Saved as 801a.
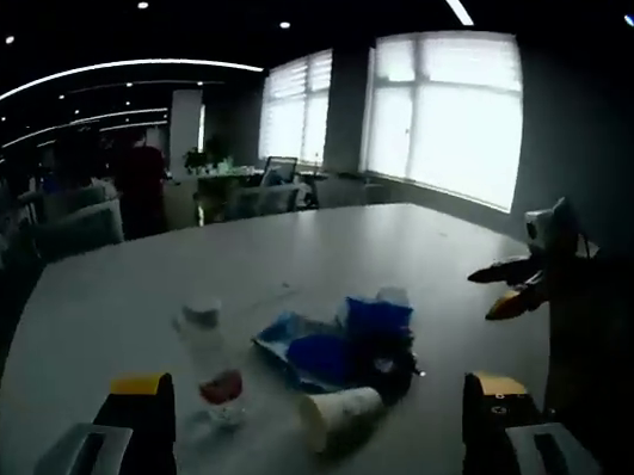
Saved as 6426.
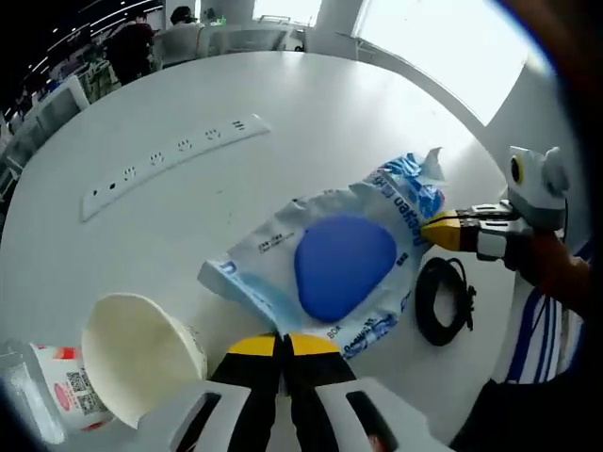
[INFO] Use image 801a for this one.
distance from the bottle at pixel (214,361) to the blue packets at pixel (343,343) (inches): 9.5
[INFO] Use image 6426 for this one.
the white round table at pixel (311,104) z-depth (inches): 12.9
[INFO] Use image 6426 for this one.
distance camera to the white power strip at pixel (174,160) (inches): 9.3
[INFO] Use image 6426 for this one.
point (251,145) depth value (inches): 10.1
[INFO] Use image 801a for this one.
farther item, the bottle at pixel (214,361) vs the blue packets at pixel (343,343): blue packets
